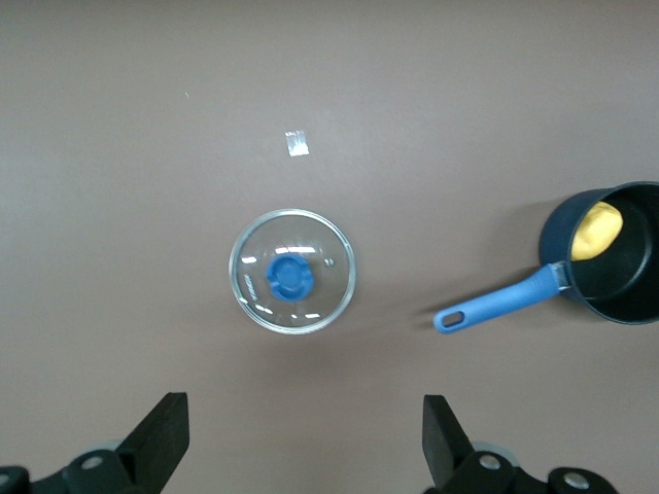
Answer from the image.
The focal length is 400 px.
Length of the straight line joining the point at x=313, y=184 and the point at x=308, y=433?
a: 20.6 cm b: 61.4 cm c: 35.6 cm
c
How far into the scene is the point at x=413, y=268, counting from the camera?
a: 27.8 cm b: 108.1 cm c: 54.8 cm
c
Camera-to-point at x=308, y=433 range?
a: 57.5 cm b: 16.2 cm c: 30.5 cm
a
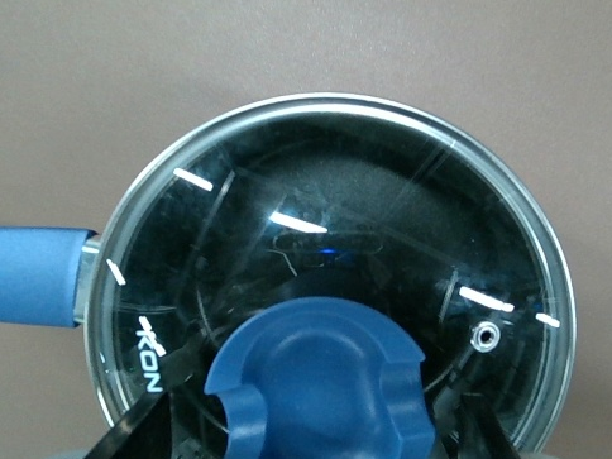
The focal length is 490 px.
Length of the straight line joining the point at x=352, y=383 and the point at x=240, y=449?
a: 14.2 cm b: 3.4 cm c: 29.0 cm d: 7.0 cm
b
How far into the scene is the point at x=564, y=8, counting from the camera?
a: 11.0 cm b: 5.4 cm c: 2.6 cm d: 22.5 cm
d
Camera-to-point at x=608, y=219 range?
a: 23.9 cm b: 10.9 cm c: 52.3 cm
a
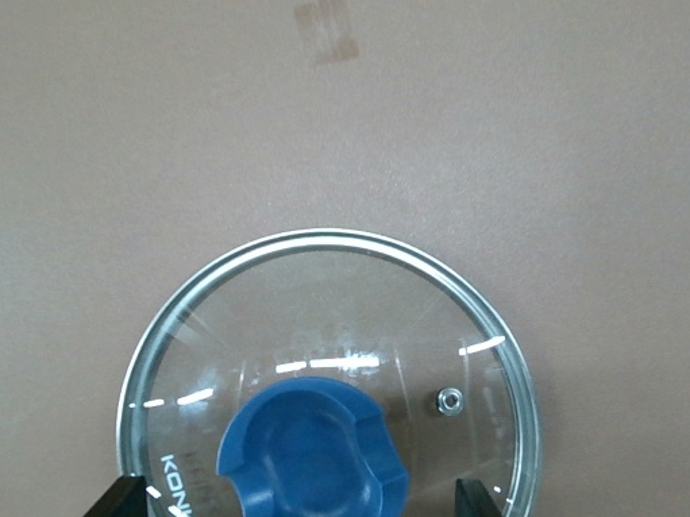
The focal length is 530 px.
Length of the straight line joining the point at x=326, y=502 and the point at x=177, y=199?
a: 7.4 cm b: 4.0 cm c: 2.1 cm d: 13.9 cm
d
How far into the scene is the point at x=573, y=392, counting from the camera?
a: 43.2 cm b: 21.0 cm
b
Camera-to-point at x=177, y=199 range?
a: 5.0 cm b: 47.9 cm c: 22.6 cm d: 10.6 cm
c
